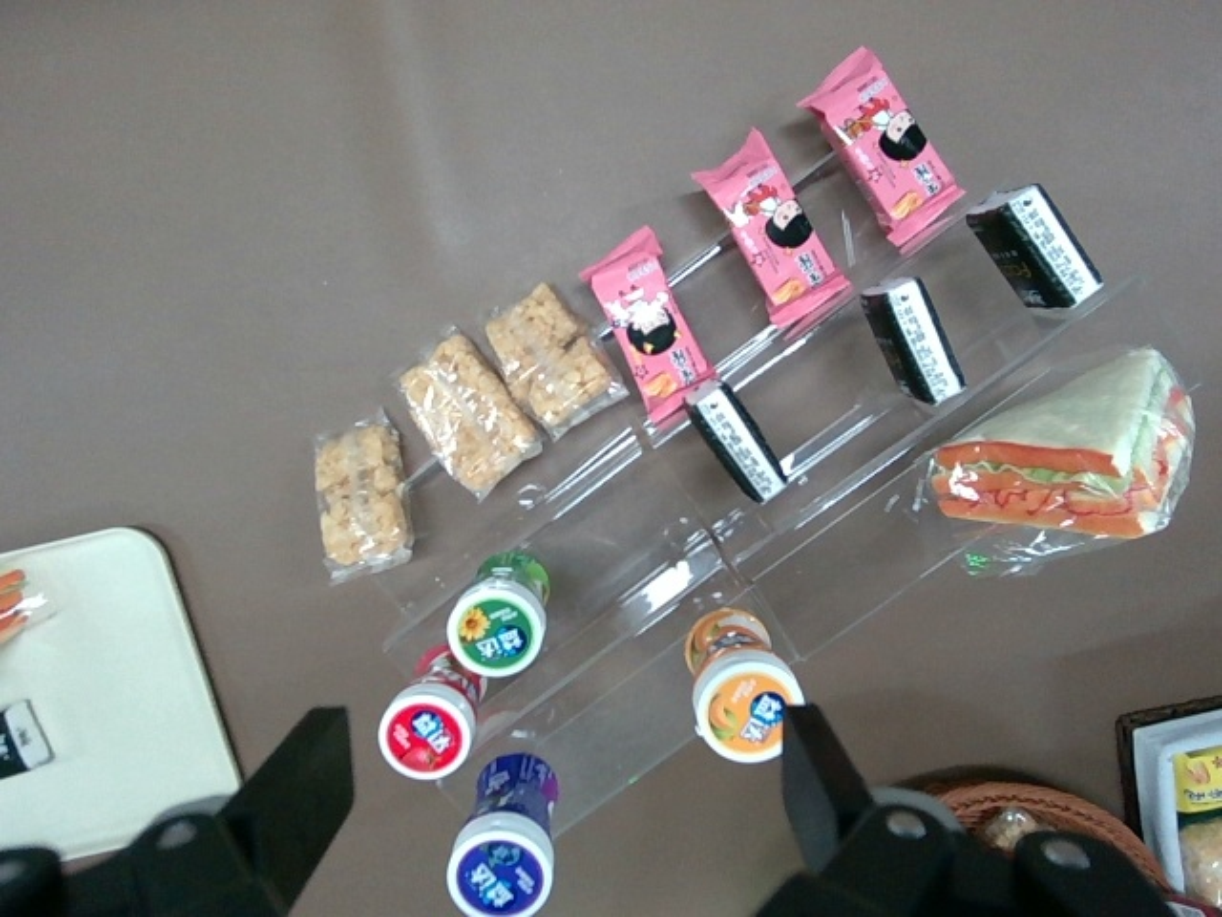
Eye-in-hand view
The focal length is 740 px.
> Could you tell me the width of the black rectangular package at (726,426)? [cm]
3.1 centimetres.
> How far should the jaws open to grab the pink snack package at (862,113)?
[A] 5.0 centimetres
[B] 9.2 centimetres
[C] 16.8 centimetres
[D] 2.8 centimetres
[A]
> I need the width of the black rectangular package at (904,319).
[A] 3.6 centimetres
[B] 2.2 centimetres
[A]
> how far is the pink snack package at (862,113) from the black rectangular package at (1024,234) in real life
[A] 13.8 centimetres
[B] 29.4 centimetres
[A]
